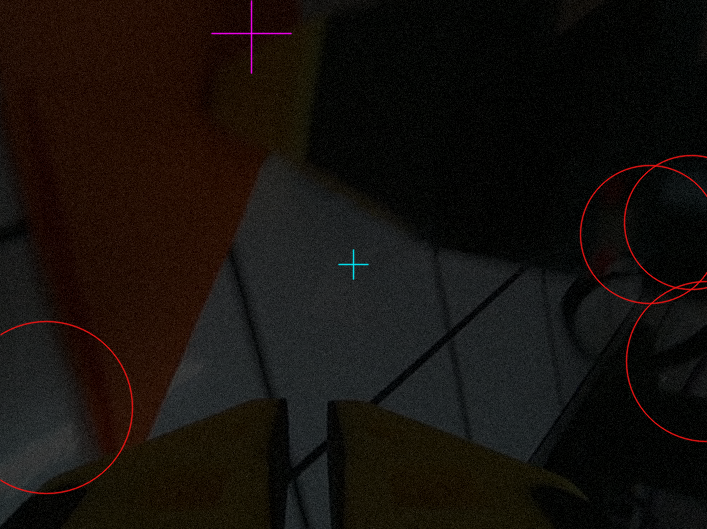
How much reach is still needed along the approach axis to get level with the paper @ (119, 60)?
2.9 in
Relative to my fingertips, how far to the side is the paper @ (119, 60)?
Left: 1.8 in
